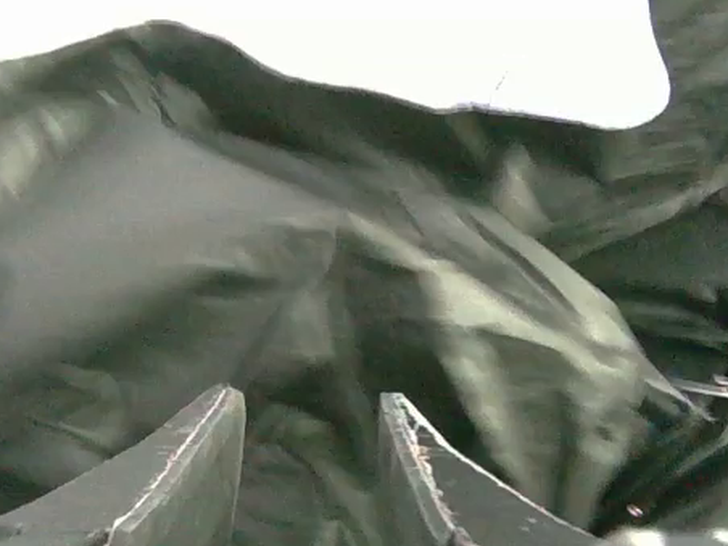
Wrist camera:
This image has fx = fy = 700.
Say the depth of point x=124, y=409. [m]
0.222 metres
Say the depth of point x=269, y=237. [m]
0.217 metres
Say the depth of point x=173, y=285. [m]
0.216 metres
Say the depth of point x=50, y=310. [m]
0.217 metres
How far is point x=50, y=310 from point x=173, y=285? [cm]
4.1 centimetres
